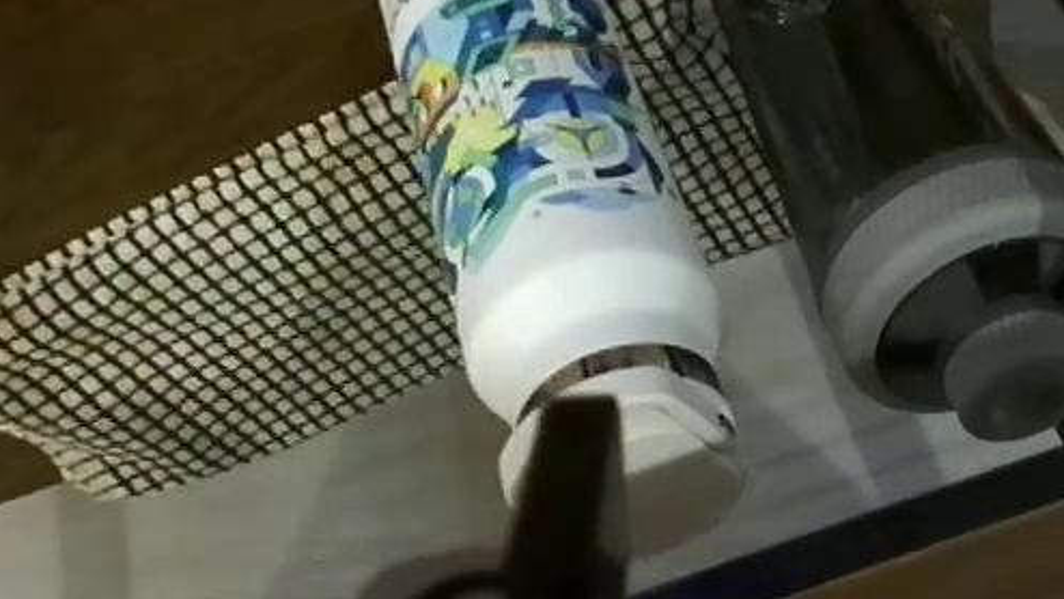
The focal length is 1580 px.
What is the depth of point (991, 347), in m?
0.456
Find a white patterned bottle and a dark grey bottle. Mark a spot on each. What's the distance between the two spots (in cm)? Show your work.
White patterned bottle: at (554, 151), depth ~ 46.8 cm
Dark grey bottle: at (864, 117), depth ~ 49.5 cm
Offset in the image plane ~ 9.5 cm
Depth offset = 49.5 - 46.8 = 2.7 cm
Total distance = sqrt(offset in the image plane**2 + depth offset**2) = sqrt(9.5**2 + 2.7**2) = 9.9 cm
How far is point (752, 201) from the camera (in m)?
0.700
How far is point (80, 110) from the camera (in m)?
0.585
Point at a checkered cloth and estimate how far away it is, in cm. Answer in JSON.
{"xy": [238, 319], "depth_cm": 67.0}
